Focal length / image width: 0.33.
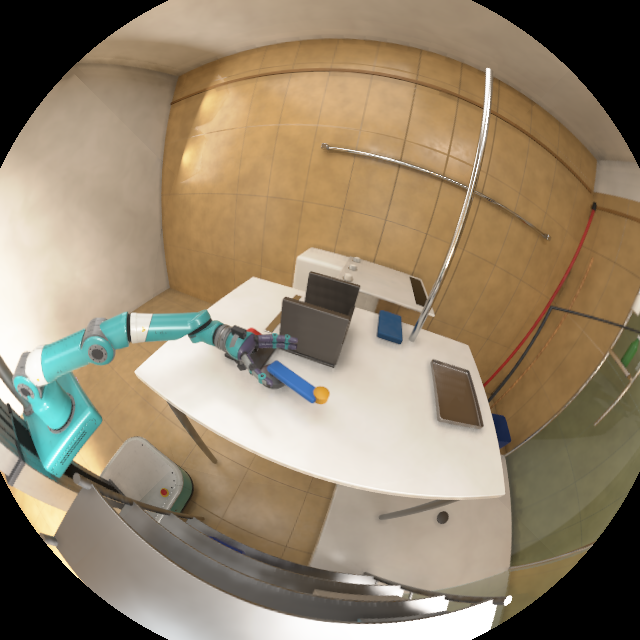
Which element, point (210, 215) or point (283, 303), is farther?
point (210, 215)

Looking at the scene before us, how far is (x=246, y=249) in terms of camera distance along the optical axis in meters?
1.716

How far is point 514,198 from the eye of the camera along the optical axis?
866 mm

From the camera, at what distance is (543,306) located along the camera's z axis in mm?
1120

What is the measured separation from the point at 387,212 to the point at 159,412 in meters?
2.072

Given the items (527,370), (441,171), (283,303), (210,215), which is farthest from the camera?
(210,215)

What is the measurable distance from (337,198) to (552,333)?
2135 millimetres

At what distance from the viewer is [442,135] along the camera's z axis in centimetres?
84.6

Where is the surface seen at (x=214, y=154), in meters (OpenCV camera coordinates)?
(-0.914, -1.434, 1.295)

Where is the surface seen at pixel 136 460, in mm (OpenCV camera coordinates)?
(-913, 699, 609)

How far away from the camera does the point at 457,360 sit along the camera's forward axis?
732 millimetres

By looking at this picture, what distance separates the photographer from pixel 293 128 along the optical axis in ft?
3.549

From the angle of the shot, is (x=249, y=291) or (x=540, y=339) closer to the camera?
(x=249, y=291)

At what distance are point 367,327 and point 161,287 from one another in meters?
2.605

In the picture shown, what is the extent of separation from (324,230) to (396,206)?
1.781 ft

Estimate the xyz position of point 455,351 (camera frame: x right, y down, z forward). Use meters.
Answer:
(0.580, 0.135, 0.780)

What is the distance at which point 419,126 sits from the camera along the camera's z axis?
2.833 ft

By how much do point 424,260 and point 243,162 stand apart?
1.589 meters

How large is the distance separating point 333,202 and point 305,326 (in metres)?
1.140

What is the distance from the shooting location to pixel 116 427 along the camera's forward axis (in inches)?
33.19

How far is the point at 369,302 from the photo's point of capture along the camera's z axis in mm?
1361

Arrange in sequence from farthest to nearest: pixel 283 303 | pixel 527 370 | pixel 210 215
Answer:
1. pixel 210 215
2. pixel 527 370
3. pixel 283 303

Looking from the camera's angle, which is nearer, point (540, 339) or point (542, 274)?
point (542, 274)
